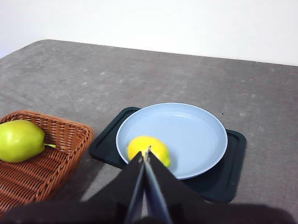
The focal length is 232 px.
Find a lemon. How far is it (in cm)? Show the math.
Position in the image: (156, 146)
Edges: (127, 146), (168, 153)
Span in the image = sqrt((168 - 127)^2 + (153 - 146)^2) = 42 px
Physical span: about 7.2 cm
Distance = focal length * physical span / span in the image = 232 * 7.2 / 42 = 39.8 cm
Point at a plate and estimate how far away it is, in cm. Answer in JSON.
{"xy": [192, 131], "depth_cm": 45.5}
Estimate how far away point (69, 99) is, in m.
0.61
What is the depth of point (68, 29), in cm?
92.9
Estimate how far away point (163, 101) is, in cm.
56.8
